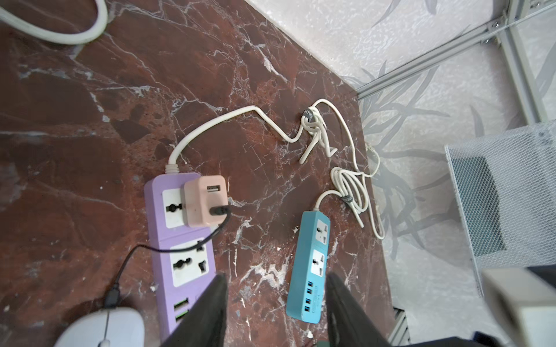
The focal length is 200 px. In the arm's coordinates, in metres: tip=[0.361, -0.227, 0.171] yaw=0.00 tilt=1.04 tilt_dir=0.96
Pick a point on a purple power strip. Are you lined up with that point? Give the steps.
Purple power strip: at (166, 237)
Going straight down, the gripper lands at: (179, 262)
Error right in the image ≈ -0.014 m
Error up in the image ≈ 0.021 m
Image right, in the arm's axes = (cos(yaw), sin(yaw)) = (cos(0.00), sin(0.00)) = (1.000, 0.000)
Image up, in the arm's axes = (-sin(yaw), cos(yaw)) = (0.000, 1.000)
Move = error right × image right + error up × image up = -0.014 × (1.000, 0.000) + 0.021 × (0.000, 1.000) = (-0.014, 0.021) m
New position = tip + move = (0.361, -0.227) + (-0.014, 0.021) = (0.347, -0.206) m
Distance to move = √((-0.014)² + 0.021²) = 0.025 m
Lined up (within 0.02 m)? 0.025 ≥ 0.02, so no
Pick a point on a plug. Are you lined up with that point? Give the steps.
Plug: at (205, 195)
Going straight down, the gripper lands at: (179, 262)
Error right in the image ≈ -0.003 m
Error up in the image ≈ 0.052 m
Image right, in the arm's axes = (cos(yaw), sin(yaw)) = (cos(0.00), sin(0.00)) = (1.000, 0.000)
Image up, in the arm's axes = (-sin(yaw), cos(yaw)) = (0.000, 1.000)
Move = error right × image right + error up × image up = -0.003 × (1.000, 0.000) + 0.052 × (0.000, 1.000) = (-0.003, 0.052) m
New position = tip + move = (0.361, -0.227) + (-0.003, 0.052) = (0.358, -0.175) m
Distance to move = √((-0.003)² + 0.052²) = 0.052 m
Lined up (within 0.02 m)? 0.052 ≥ 0.02, so no
